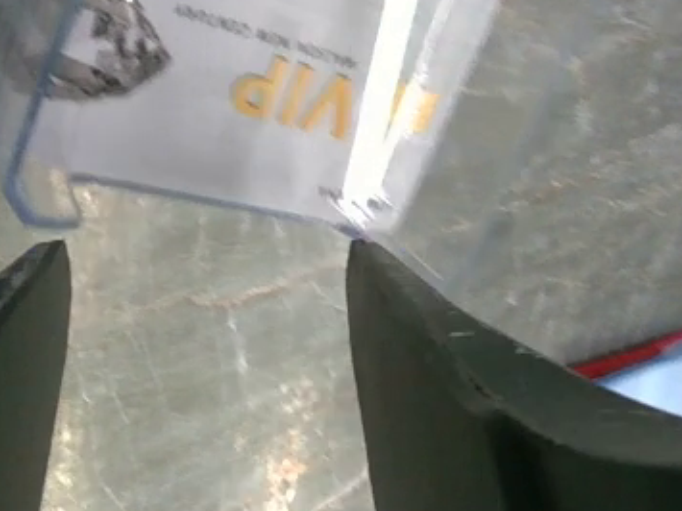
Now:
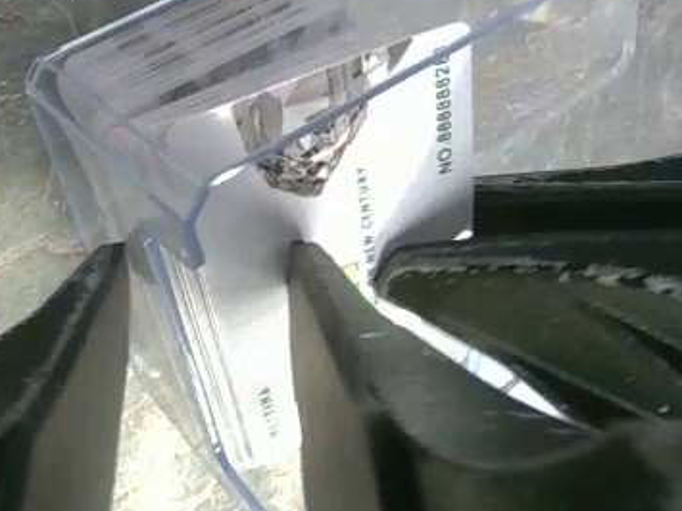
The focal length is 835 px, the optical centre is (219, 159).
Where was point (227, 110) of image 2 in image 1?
moved
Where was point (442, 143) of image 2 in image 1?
moved
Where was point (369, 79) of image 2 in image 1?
moved
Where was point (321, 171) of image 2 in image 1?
moved
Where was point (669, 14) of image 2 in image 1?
out of view
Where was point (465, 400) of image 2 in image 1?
on the gripper
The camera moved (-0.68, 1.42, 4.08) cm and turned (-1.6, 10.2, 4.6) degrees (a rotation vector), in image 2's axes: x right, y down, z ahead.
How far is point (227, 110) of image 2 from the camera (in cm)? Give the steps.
Match in image 1: it moved, so can't triangulate
Depth by eye: about 13.5 cm
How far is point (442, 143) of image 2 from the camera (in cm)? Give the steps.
Match in image 1: it moved, so can't triangulate
Depth by eye: about 15.2 cm
